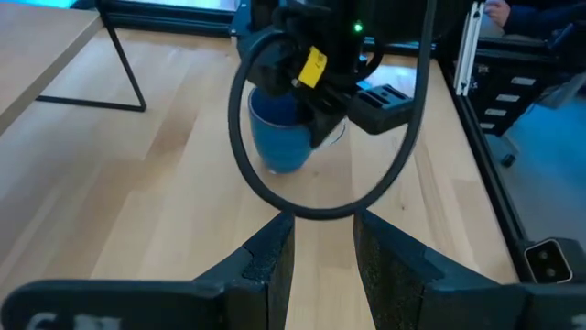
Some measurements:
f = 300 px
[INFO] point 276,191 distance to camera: 38 cm
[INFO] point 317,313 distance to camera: 30 cm
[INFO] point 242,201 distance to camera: 37 cm
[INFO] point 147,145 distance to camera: 41 cm
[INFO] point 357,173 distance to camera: 41 cm
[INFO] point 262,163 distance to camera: 41 cm
